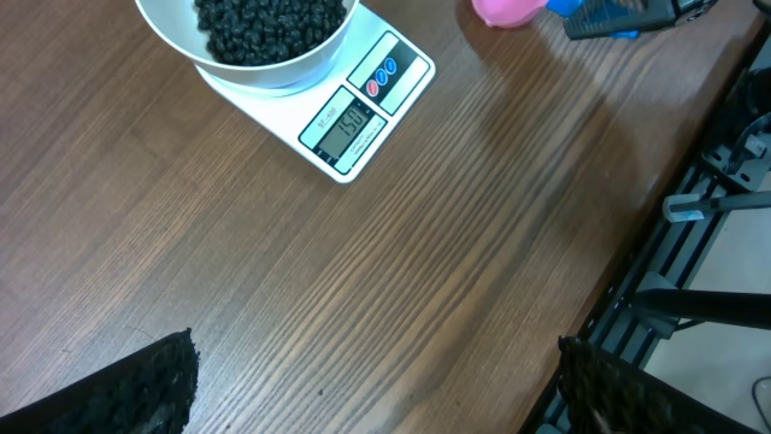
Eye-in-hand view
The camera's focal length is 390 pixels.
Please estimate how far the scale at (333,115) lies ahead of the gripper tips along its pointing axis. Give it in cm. About 29.0cm
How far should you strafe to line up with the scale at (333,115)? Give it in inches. Left: 1.9in
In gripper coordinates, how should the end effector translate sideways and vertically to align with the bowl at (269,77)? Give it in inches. Left: 3.5in, up: 1.5in
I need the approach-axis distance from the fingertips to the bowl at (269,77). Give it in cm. About 23.9cm
